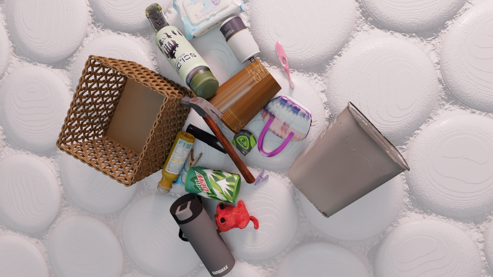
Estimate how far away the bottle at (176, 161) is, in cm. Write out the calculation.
Edge pixels: (187, 132), (162, 192)
Actual span across the view ≈ 18.7 cm
Apparent span = √((187 - 162)² + (192 - 132)²) = 65 px
Focal length ≈ 350 px
Depth = focal length · actual span / apparent span = 350 · 18.7 / 65 = 100.7 cm
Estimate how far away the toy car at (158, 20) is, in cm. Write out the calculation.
Edge pixels: (150, 4), (162, 28)
Actual span across the view ≈ 7.4 cm
Apparent span = √((162 - 150)² + (28 - 4)²) = 27 px
Depth = focal length · actual span / apparent span = 350 · 7.4 / 27 = 95.9 cm
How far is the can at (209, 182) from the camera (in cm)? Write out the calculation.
Edge pixels: (185, 177), (239, 189)
Actual span across the view ≈ 15.6 cm
Apparent span = √((239 - 185)² + (189 - 177)²) = 55 px
Depth = focal length · actual span / apparent span = 350 · 15.6 / 55 = 99.3 cm
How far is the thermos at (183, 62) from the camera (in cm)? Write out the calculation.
Edge pixels: (160, 29), (213, 95)
Actual span across the view ≈ 22.1 cm
Apparent span = √((213 - 160)² + (95 - 29)²) = 85 px
Depth = focal length · actual span / apparent span = 350 · 22.1 / 85 = 91.0 cm
